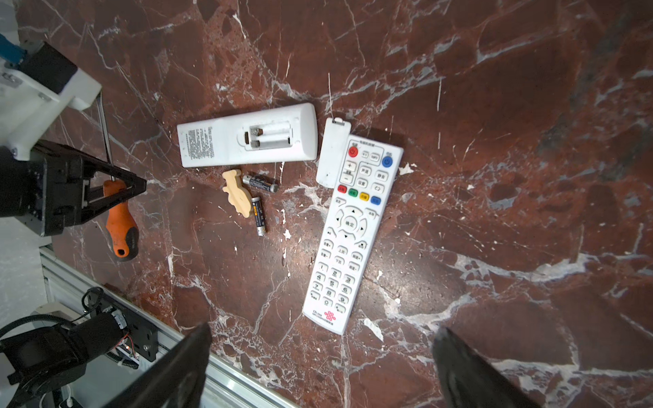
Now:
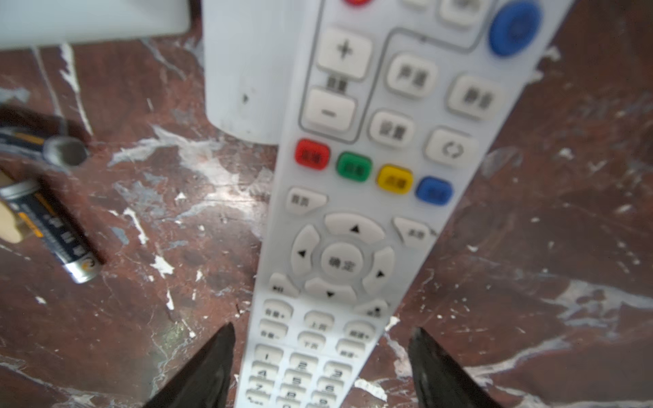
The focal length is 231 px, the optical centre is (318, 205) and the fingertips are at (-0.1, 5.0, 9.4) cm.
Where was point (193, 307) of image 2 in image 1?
[294, 257]
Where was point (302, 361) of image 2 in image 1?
[335, 272]
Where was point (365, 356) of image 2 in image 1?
[359, 272]
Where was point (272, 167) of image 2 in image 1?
[332, 195]
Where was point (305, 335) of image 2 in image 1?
[337, 257]
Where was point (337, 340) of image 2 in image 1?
[348, 261]
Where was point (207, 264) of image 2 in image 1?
[304, 235]
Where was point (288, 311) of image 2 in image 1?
[331, 244]
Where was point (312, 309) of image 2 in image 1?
[340, 244]
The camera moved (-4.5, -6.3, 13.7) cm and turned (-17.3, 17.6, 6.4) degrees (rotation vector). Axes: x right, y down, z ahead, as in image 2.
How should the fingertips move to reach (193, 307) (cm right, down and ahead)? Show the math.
Match in image 1: (294, 257)
Lens distortion: small
Corrected for the turn = (294, 257) rotated by (17.3, -17.6, -6.4) degrees = (221, 194)
Shift in y = 194 − 307 = -113 px
Pixels from centre = 194 − 205 = -11 px
Depth = (focal length × move down − pixels from centre × move ahead) / shift = (231 × (-6.3) − (-11) × 13.7) / (-113) = (-1455.3 − (-150.7)) / (-113) = -1304.6 / (-113) = 11.5 cm
Right of the camera ≈ -6.2 cm
Down from the camera ≈ 4.8 cm
From the fingertips = (right, down, depth) − fingertips = (-6.2, 4.8, 11.5) − (-0.1, 5.0, 9.4) = (-6.1, -0.2, 2.1) cm
Between the fingers? no
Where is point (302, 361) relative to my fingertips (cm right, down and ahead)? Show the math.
Match in image 1: (335, 272)
Lens distortion: small
Corrected for the turn = (335, 272) rotated by (17.3, -17.6, -6.4) degrees = (267, 202)
Shift in y = 202 − 361 = -159 px
Pixels from centre = 202 − 205 = -3 px
Depth = (focal length × move down − pixels from centre × move ahead) / shift = (231 × (-6.3) − (-3) × 13.7) / (-159) = (-1455.3 − (-41.1)) / (-159) = -1414.2 / (-159) = 8.9 cm
Right of the camera ≈ -0.6 cm
Down from the camera ≈ 5.6 cm
From the fingertips = (right, down, depth) − fingertips = (-0.6, 5.6, 8.9) − (-0.1, 5.0, 9.4) = (-0.5, 0.6, -0.5) cm
Between the fingers? yes
